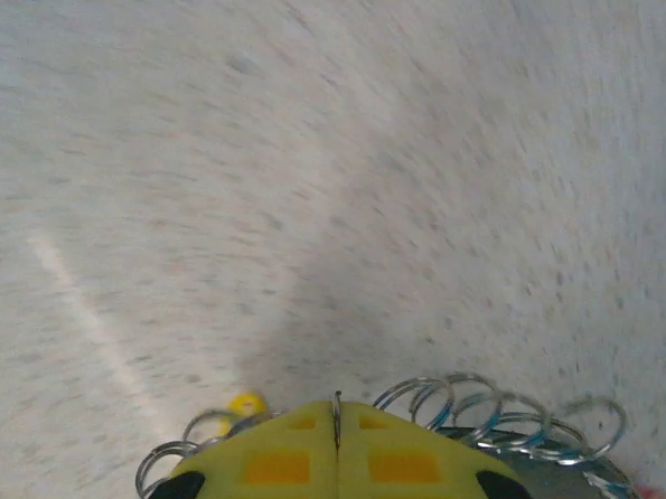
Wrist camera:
The photo places point (x=218, y=282) at a depth of 0.19 meters.
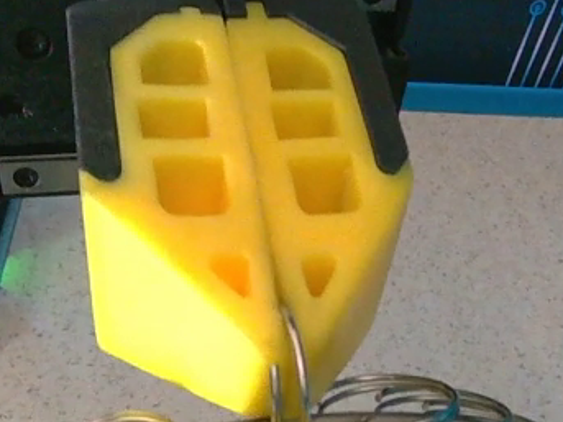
The photo places point (x=35, y=192) at a depth of 0.15 meters.
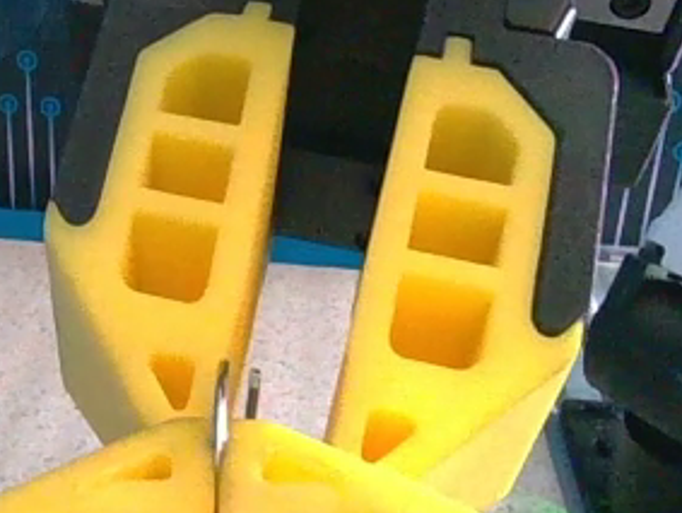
The photo places point (x=278, y=316) at a depth of 0.66 meters.
